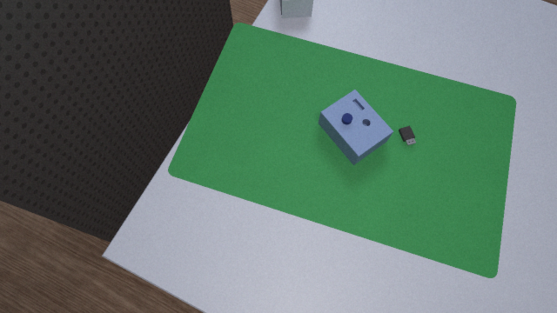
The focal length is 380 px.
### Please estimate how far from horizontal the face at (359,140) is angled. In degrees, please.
roughly 0°

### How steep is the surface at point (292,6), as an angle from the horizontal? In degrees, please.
roughly 90°

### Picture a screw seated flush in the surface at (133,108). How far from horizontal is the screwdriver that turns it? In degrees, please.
roughly 0°

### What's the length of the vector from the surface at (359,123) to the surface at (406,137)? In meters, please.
roughly 0.09 metres

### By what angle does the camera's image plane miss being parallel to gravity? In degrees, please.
roughly 69°

